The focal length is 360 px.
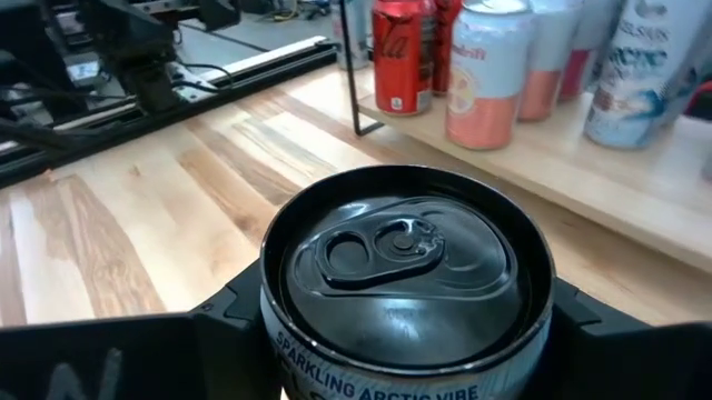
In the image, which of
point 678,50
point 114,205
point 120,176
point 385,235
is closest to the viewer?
point 385,235

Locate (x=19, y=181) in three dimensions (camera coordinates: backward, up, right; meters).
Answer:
(-0.460, 0.027, -0.441)

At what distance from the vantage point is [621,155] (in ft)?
1.06

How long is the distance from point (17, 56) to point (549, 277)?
42.20 inches

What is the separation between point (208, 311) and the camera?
2.69 inches

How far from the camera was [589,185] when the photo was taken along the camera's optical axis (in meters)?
0.29

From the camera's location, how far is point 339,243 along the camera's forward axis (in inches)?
2.96

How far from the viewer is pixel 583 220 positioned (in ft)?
1.08

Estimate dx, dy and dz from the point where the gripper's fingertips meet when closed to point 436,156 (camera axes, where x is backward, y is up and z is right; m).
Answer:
(-0.321, 0.074, 0.080)

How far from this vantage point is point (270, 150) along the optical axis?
471mm

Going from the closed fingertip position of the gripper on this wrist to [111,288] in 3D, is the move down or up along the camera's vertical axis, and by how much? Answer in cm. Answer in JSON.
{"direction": "down", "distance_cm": 5.7}

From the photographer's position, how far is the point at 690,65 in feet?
0.94

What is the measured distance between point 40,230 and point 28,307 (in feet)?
0.38

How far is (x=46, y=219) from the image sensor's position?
1.296 feet

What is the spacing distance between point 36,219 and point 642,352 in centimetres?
53.0

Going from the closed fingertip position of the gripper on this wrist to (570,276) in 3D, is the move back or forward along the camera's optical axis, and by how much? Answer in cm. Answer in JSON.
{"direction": "forward", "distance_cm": 17.4}

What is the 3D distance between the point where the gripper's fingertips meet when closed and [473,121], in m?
0.25

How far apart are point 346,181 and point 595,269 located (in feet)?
0.93

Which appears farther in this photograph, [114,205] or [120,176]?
[120,176]

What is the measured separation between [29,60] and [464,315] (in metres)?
1.07

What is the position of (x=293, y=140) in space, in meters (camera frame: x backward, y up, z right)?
(-0.487, 0.084, -0.091)

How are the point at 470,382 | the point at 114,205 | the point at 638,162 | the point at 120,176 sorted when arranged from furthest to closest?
the point at 120,176 → the point at 114,205 → the point at 638,162 → the point at 470,382

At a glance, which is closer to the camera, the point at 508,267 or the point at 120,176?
the point at 508,267

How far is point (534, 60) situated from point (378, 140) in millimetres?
201

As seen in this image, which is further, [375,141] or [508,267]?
[375,141]

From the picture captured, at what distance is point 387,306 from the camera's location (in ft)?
0.21

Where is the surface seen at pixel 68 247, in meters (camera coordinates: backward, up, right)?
(-0.356, -0.045, -0.293)
